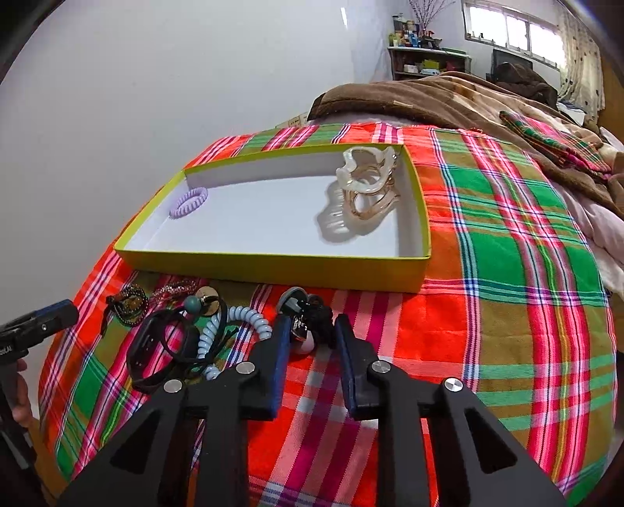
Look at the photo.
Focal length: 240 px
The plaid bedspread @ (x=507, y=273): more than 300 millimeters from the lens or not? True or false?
False.
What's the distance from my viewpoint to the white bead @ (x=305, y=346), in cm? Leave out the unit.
12.1
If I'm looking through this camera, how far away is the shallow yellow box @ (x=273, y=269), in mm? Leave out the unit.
146
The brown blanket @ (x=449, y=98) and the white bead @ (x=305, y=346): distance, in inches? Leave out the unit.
26.2
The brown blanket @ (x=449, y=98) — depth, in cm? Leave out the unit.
43.3
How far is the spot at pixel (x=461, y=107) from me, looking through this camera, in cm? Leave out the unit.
41.5
